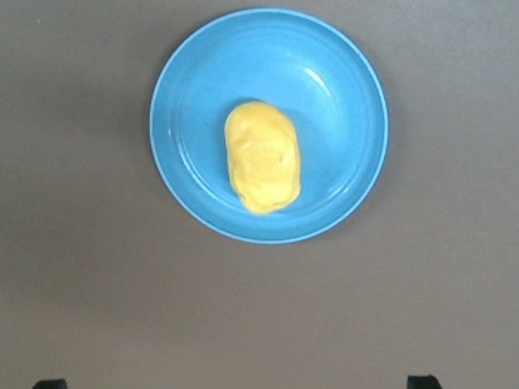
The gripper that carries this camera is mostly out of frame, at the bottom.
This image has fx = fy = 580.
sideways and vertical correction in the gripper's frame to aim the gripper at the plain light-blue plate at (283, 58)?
2.0 cm right, 12.2 cm up
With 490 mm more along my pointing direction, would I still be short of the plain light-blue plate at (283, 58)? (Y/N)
N
